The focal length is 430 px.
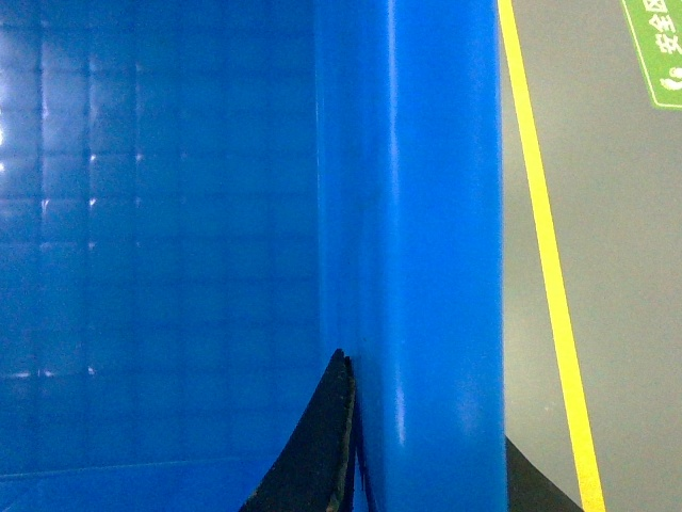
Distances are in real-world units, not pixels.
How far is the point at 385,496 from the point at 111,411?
0.638 feet

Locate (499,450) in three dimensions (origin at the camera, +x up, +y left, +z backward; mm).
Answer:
(-26, -21, -59)

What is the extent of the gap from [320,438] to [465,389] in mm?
25

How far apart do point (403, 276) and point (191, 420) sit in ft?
0.625

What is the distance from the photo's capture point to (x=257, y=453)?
0.709 feet

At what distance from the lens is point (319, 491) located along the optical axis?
0.060 metres

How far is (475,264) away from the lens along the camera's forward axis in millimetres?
61

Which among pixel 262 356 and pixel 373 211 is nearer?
pixel 373 211

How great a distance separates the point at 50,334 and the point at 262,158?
0.136 m

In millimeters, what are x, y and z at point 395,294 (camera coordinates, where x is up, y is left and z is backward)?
(-4, -7, -62)

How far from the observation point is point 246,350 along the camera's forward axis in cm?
21.7

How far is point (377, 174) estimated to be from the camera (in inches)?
2.72

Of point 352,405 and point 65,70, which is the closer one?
point 352,405

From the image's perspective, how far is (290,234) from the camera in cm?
22.1

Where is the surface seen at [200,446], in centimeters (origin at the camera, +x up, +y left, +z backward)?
(-9.1, 7.3, -21.3)

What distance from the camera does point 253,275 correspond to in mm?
219

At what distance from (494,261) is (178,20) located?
0.231 metres

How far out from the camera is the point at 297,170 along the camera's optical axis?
22.3 centimetres

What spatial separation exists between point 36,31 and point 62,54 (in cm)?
1.7

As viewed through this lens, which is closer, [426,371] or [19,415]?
[426,371]

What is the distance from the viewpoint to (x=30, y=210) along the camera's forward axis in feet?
0.692
